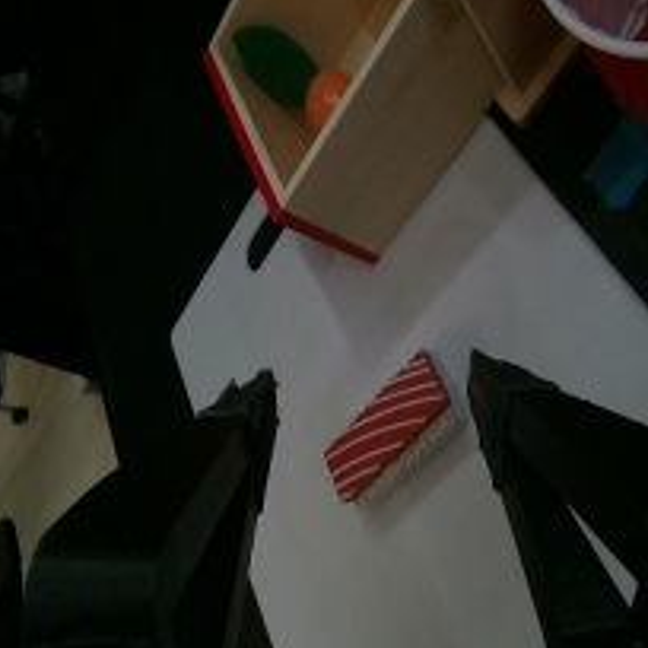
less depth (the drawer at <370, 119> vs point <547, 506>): Point <547, 506>
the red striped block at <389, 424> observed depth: 260 mm
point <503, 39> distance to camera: 231 mm
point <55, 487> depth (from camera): 2142 mm
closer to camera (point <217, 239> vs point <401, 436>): Point <401, 436>
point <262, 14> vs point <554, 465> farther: Point <262, 14>
